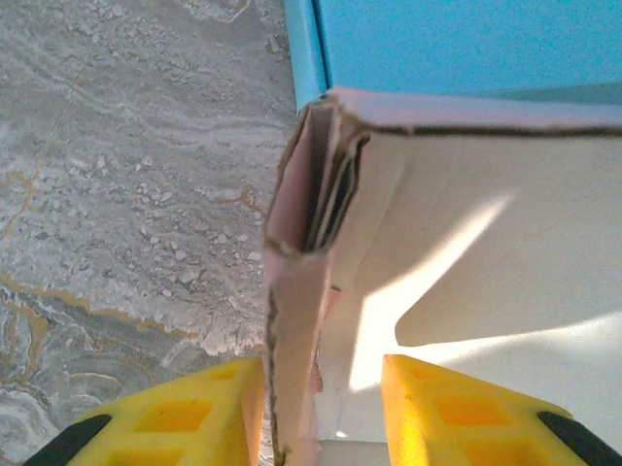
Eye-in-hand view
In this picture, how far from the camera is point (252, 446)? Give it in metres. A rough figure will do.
0.08 m

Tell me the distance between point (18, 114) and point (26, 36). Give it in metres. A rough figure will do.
0.02 m

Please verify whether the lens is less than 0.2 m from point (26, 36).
yep

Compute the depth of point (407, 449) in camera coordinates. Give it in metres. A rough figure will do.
0.07 m

